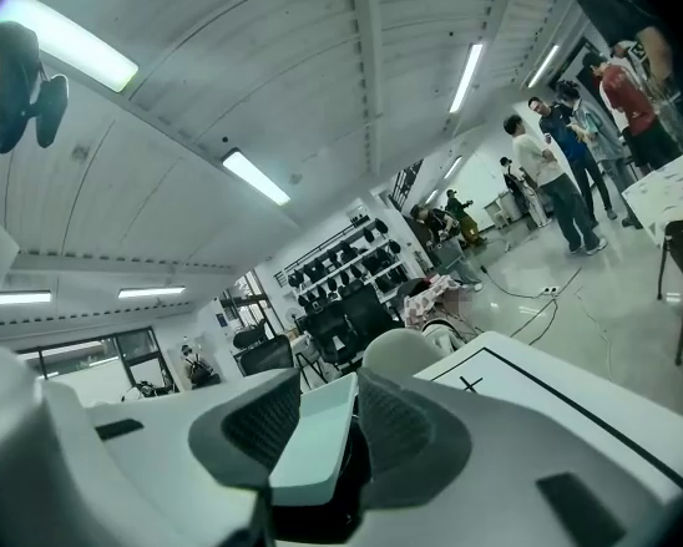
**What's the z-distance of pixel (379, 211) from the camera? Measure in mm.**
3615 millimetres

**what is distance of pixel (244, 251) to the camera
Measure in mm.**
3577 millimetres

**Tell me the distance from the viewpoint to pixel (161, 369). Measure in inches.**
109.5 inches

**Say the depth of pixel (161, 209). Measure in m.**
1.547 metres

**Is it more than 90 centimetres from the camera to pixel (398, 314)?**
yes

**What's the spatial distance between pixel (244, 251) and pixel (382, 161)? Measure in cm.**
330.4 centimetres

